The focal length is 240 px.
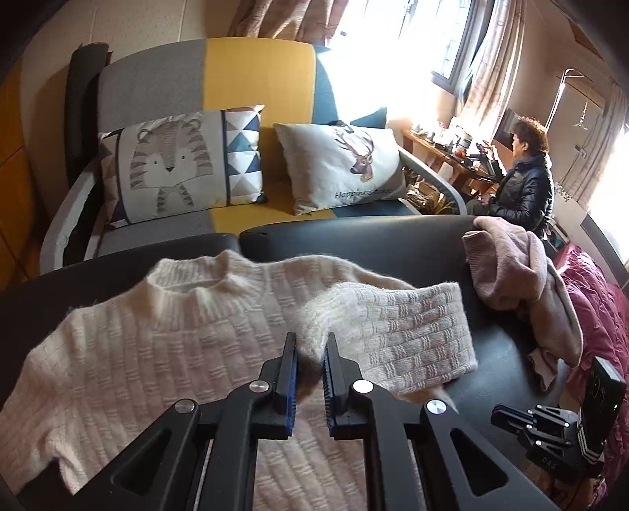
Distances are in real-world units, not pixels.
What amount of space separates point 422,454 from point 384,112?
112.2cm

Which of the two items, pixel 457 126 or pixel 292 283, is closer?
pixel 292 283

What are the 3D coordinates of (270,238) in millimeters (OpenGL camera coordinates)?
(-58, 55, -354)

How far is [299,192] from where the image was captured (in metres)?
0.721

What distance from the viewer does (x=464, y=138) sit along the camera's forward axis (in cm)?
105.3

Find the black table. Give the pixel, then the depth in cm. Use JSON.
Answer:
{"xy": [354, 244], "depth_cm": 37.7}

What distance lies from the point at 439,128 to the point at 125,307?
5.149 ft

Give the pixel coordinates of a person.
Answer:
(523, 181)

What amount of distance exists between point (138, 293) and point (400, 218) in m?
0.480

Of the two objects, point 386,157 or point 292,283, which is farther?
point 386,157

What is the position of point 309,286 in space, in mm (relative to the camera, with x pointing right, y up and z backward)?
(-1, -14, -286)

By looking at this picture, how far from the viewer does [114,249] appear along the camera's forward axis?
19.93 inches

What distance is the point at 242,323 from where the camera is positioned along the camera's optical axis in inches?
9.49

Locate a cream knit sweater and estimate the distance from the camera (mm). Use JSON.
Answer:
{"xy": [165, 354], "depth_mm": 201}

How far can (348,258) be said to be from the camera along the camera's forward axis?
35.2 cm

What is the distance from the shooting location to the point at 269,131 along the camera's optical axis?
0.693m

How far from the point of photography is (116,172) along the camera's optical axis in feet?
1.501

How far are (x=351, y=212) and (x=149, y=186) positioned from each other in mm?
633

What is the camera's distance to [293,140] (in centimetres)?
67.4

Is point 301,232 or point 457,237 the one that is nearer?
point 301,232
